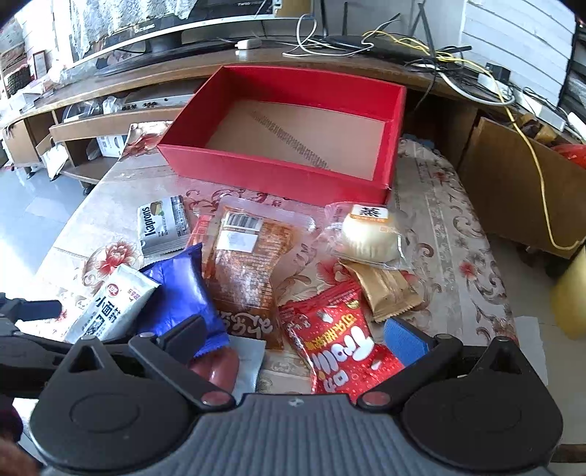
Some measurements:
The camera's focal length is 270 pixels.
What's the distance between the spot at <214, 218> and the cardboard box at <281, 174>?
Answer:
0.082 m.
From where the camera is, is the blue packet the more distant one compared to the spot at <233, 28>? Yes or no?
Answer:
No.
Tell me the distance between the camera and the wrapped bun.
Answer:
0.233 m.
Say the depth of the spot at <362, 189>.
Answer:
0.257 m.
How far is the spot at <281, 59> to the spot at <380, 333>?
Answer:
0.427 m.
